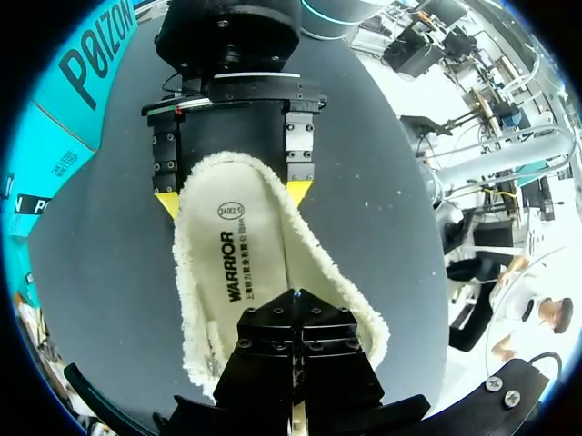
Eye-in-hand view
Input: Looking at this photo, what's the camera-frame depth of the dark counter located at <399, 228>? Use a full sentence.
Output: The dark counter located at <399, 228> appears at a camera distance of 0.198 m.
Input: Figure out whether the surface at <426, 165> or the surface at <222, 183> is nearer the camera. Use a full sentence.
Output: Of the surface at <222, 183> and the surface at <426, 165>, the camera is closer to the surface at <222, 183>.
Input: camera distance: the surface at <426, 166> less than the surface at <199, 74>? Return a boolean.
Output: false
